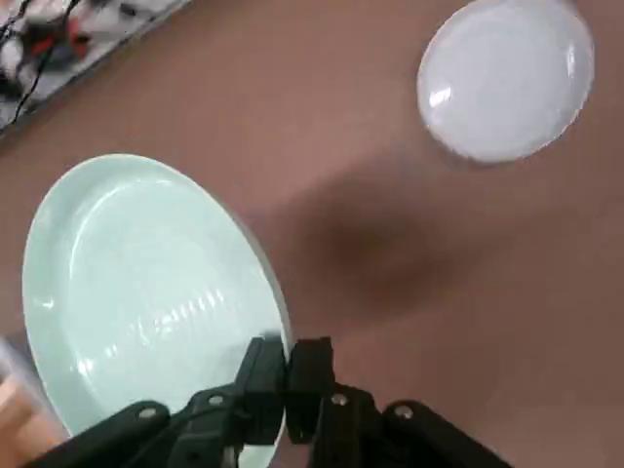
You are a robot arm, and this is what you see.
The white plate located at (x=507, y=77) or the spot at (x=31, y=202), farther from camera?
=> Looks like the spot at (x=31, y=202).
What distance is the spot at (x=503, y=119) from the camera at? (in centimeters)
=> Roughly 44.8 cm from the viewpoint.
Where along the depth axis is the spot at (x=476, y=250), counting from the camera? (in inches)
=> I'd say 19.1 in.
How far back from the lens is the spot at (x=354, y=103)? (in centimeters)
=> Roughly 48.7 cm.
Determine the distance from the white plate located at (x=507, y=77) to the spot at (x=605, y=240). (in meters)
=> Approximately 0.228 m.
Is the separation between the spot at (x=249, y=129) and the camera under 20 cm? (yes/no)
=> No
